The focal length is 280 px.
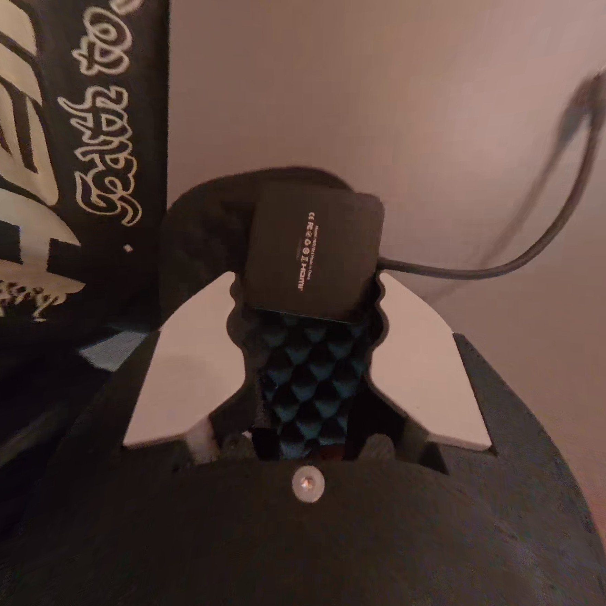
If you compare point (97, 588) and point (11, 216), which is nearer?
point (97, 588)

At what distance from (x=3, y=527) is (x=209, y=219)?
0.742 feet

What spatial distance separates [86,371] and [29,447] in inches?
2.41

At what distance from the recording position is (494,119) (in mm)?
149

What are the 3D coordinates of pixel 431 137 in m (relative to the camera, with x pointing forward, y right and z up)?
(0.153, 0.073, 0.094)

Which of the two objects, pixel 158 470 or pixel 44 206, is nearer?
pixel 158 470

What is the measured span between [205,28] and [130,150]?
8.4 centimetres

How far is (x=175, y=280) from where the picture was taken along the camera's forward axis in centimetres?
15.7

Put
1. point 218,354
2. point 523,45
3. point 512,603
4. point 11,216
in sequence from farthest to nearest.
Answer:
point 11,216, point 523,45, point 218,354, point 512,603

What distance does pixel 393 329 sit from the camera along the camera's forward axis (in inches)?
3.60

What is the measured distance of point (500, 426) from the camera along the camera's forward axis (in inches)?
2.52

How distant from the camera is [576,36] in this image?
140 mm

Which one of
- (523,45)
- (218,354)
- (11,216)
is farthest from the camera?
(11,216)

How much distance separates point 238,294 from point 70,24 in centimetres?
17.8

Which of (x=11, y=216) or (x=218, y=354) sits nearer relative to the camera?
(x=218, y=354)

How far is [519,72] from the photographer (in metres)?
0.145

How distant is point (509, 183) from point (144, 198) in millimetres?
233

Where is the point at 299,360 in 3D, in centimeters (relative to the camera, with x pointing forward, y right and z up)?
(15.7, -0.2, -3.2)

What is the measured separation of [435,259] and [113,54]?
0.216 m

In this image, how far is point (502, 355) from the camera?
0.165m

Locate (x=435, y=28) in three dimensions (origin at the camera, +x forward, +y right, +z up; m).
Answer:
(0.145, 0.073, 0.151)

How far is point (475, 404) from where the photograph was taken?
2.70 inches

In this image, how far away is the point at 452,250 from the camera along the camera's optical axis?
160mm
